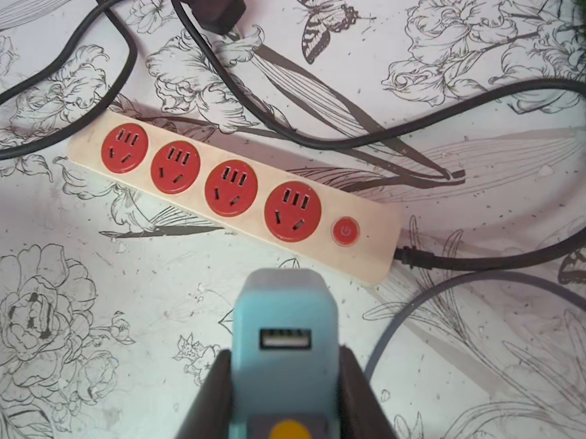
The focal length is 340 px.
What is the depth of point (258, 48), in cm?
29.9
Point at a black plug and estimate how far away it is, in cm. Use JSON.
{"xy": [219, 6], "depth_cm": 27.1}
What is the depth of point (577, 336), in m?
0.202
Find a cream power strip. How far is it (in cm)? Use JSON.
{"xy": [340, 229], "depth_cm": 21.2}
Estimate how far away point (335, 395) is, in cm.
7.8
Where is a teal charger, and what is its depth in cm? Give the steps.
Position in the image: (287, 313)
Edges: (231, 369), (338, 369)
Apparent span = 338 - 231 = 107 px
Real span: about 2.5 cm
Depth = focal length * real span / apparent span = 340 * 2.5 / 107 = 7.9 cm
